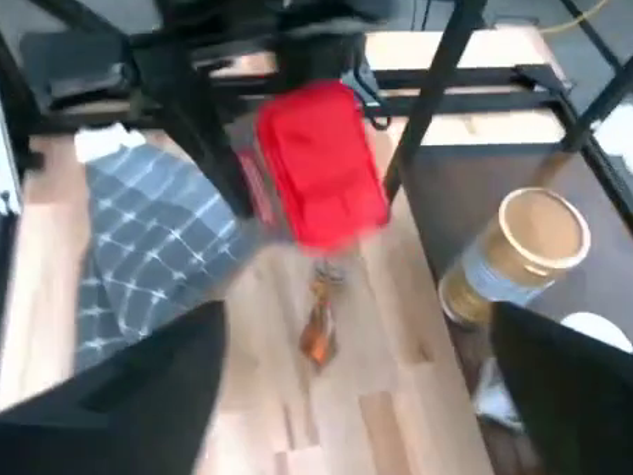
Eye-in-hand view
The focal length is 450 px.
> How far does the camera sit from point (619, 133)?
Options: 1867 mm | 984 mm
1867 mm
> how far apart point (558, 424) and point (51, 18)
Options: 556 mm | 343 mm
556 mm
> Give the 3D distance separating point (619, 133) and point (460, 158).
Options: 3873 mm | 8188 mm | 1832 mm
1832 mm
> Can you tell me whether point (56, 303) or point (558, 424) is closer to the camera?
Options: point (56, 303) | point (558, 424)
point (558, 424)
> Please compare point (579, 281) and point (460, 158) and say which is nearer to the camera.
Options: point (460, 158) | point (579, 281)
point (579, 281)
